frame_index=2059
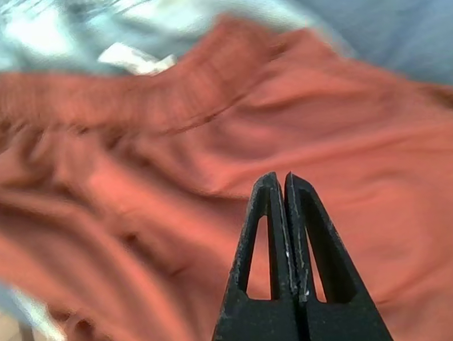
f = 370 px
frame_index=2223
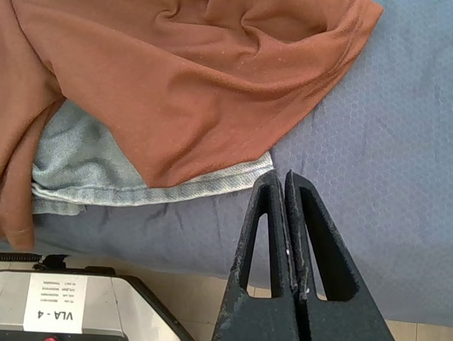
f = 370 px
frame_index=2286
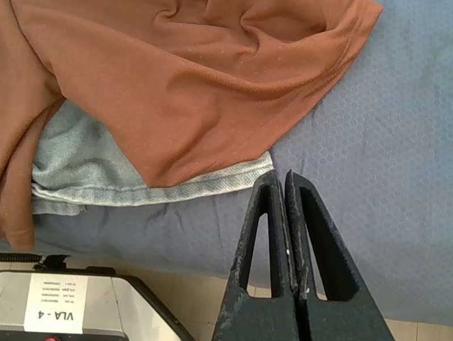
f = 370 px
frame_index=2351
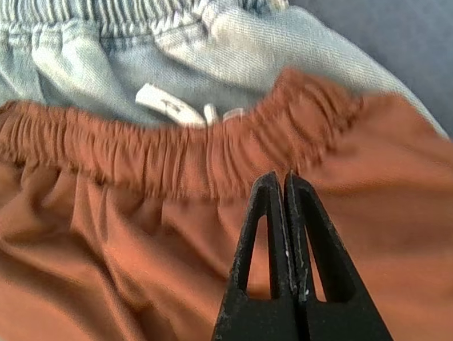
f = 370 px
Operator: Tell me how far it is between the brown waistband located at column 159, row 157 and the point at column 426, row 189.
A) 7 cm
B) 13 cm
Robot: B) 13 cm
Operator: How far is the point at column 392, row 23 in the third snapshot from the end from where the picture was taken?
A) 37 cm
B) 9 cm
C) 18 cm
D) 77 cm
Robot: A) 37 cm
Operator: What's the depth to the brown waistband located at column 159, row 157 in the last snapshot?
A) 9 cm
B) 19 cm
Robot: B) 19 cm
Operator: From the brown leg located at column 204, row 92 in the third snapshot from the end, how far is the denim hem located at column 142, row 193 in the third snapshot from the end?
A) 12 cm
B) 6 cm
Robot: A) 12 cm
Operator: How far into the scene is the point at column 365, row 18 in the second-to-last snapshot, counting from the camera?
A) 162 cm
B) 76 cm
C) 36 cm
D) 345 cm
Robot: C) 36 cm
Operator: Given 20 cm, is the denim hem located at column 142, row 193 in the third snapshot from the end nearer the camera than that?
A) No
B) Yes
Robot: A) No
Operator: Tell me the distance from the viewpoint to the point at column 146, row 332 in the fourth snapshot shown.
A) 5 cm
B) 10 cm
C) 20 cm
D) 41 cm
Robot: C) 20 cm
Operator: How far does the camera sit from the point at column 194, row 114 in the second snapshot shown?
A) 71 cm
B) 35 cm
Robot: B) 35 cm
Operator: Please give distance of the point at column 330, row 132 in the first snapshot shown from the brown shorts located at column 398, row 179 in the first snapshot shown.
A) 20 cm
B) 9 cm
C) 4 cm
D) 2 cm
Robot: C) 4 cm
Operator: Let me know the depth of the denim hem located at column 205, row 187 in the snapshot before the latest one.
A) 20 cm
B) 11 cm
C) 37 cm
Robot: C) 37 cm
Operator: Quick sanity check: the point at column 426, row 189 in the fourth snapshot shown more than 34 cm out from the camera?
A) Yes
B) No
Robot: B) No
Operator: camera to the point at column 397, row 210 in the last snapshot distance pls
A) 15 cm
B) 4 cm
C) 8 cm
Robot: A) 15 cm
